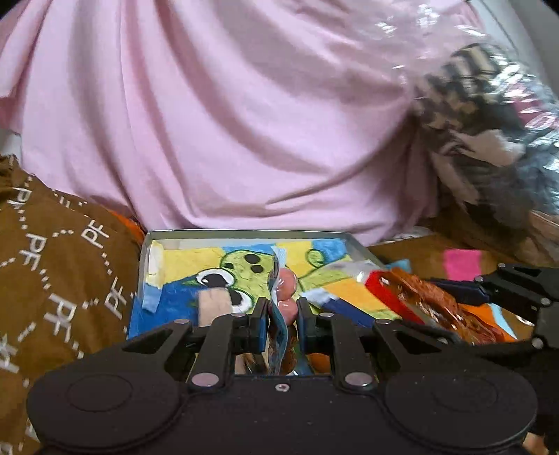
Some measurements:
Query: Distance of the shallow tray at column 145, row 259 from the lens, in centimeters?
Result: 30.0 cm
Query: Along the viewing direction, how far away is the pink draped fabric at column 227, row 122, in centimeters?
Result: 36.2 cm
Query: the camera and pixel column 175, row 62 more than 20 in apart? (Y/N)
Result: N
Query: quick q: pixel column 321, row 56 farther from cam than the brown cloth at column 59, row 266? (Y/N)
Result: Y
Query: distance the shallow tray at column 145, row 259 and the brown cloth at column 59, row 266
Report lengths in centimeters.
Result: 13.9 cm
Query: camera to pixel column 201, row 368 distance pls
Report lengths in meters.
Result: 0.064 m
